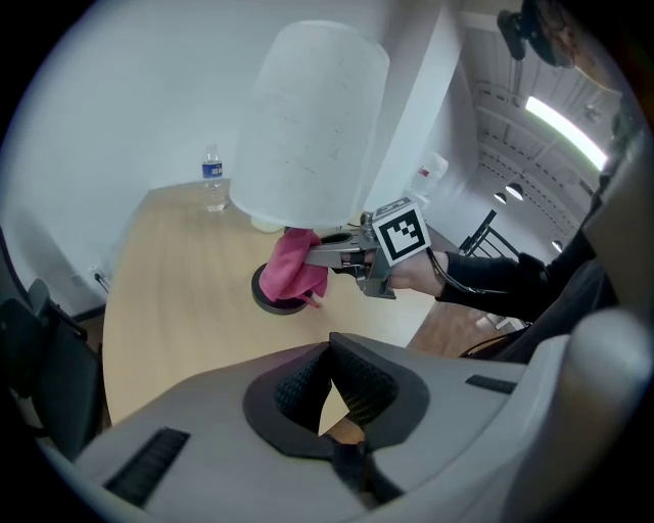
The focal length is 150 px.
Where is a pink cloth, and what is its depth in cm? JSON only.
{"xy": [287, 277], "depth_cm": 23.0}
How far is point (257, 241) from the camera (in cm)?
40.7
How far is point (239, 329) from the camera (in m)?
0.235
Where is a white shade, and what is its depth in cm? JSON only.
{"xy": [308, 133], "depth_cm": 9.1}
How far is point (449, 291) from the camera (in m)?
0.199
